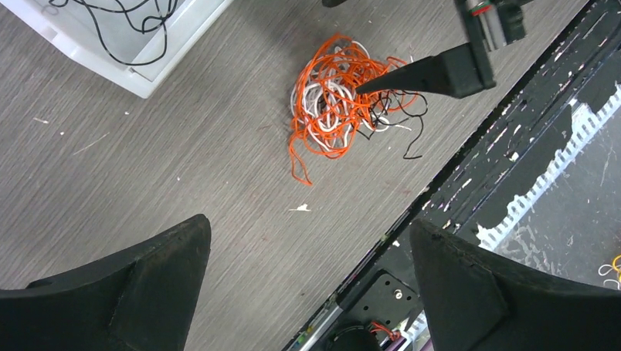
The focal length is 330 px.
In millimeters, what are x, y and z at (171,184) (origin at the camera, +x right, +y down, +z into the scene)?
(-134, 9, 321)

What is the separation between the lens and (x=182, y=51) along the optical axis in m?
0.265

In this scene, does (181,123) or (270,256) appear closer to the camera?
(181,123)

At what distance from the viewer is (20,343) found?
0.057 metres

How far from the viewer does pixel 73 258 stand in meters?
0.318

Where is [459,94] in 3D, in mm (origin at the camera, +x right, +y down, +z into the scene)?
(66, -36, 147)

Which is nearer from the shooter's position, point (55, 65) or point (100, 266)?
point (100, 266)

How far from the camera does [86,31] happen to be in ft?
0.728

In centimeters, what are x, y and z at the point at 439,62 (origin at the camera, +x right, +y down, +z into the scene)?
(6.1, -5.4, 15.9)

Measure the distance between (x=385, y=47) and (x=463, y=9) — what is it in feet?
0.663

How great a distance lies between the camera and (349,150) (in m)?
0.351

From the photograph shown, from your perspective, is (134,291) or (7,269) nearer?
(134,291)

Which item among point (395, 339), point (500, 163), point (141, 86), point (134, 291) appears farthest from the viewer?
point (395, 339)

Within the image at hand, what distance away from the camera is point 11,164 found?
287 mm

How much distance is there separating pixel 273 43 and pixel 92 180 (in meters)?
0.208

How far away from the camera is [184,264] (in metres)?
0.118

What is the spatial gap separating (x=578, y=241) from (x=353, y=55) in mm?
416

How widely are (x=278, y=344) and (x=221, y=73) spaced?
0.312 meters

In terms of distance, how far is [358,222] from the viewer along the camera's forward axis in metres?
0.377

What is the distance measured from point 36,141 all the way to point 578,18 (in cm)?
56.7

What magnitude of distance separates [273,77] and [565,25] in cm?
33.4

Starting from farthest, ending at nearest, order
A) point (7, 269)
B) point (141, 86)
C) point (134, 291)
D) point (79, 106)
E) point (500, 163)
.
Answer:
point (500, 163), point (7, 269), point (79, 106), point (141, 86), point (134, 291)

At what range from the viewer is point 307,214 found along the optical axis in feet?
1.184
